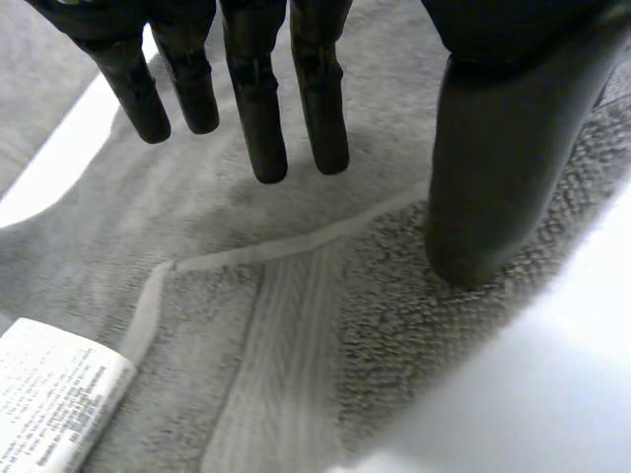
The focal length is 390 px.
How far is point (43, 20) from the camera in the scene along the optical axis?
0.564m

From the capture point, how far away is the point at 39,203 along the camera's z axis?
421mm

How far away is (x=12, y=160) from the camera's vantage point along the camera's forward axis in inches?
20.91

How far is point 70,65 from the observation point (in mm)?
591

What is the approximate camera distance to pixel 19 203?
0.464 m

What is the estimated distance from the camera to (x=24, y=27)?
544 millimetres

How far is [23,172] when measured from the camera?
53.7 centimetres

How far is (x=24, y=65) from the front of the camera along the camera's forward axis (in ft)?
1.785

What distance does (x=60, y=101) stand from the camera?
58.1 centimetres
